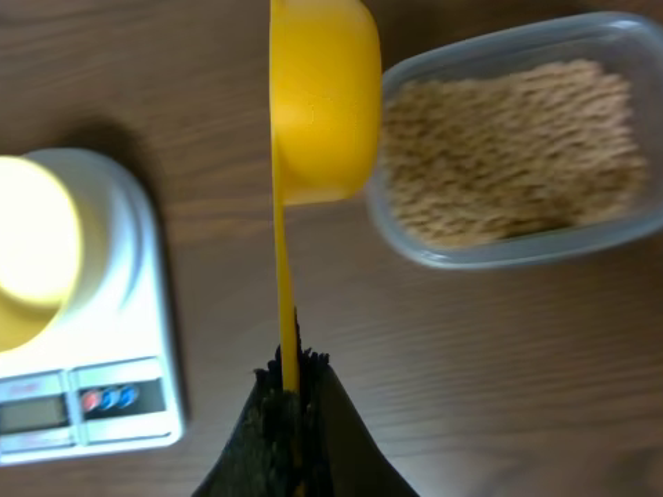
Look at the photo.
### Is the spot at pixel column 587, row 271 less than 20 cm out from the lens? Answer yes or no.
no

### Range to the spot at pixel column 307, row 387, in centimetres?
8.3 cm

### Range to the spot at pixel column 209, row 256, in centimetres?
32.1 cm

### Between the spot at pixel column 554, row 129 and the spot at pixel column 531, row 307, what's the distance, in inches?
4.4 in

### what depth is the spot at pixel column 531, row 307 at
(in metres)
0.301 m

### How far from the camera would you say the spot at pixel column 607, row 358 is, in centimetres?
29.5 cm

